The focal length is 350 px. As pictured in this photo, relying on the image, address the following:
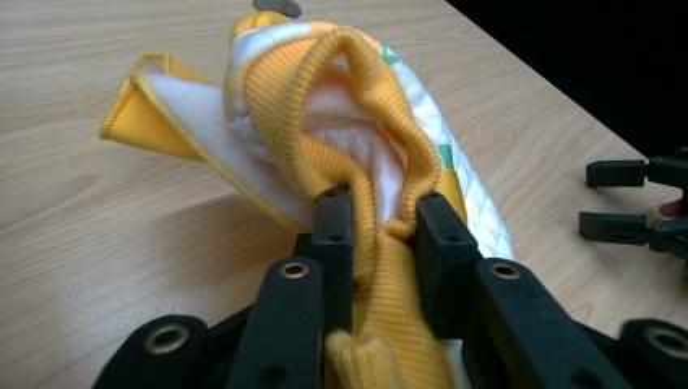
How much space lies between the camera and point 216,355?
0.063m

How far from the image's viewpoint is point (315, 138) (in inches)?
4.33

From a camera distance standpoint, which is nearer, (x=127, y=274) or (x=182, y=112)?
(x=182, y=112)

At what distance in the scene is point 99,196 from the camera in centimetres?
19.5

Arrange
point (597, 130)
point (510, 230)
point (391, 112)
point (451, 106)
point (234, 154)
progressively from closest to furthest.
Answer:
point (391, 112)
point (234, 154)
point (510, 230)
point (451, 106)
point (597, 130)

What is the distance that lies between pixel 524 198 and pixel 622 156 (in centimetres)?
16.6

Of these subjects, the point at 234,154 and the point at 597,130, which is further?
the point at 597,130

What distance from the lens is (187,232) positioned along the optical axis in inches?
7.71

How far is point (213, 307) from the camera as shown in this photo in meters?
0.176

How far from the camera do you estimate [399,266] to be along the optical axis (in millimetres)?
90

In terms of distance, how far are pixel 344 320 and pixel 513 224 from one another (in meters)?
0.223

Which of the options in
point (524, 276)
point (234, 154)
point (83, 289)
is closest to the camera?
point (524, 276)

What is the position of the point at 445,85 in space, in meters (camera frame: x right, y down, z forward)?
(0.102, -0.111, 0.353)

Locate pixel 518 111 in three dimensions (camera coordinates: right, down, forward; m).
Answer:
(0.179, -0.086, 0.360)

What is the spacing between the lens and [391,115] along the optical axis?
3.79 inches

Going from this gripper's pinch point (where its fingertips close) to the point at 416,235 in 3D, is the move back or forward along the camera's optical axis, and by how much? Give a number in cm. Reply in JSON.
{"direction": "back", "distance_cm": 2.1}

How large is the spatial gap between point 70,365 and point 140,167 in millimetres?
110

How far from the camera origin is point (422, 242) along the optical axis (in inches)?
3.43

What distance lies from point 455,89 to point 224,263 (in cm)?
27.8

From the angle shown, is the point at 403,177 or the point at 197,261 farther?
the point at 197,261

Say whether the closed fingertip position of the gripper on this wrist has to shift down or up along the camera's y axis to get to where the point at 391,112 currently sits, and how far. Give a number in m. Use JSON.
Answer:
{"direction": "up", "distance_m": 0.030}

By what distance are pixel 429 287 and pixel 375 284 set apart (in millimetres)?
13

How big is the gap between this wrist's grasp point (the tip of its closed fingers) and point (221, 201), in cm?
13.0

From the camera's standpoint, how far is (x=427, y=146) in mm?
97

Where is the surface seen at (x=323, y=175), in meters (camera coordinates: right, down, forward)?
(-0.006, -0.006, 0.109)

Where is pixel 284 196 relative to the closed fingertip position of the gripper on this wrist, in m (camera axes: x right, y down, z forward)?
(-0.030, -0.007, 0.010)

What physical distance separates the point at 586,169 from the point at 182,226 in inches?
12.84
